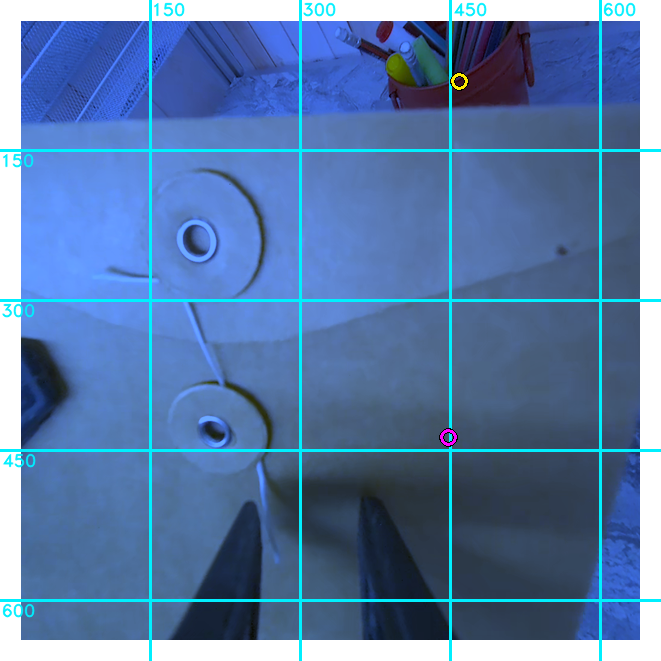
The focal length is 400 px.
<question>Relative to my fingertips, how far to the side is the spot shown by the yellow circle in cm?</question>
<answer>9.8 cm right</answer>
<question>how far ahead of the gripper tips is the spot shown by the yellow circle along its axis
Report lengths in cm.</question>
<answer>24.8 cm</answer>
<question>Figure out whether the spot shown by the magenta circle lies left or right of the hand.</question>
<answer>right</answer>
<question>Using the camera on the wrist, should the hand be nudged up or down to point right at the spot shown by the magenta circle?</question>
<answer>up</answer>
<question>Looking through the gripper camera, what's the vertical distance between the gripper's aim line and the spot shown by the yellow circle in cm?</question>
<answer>8.6 cm up</answer>
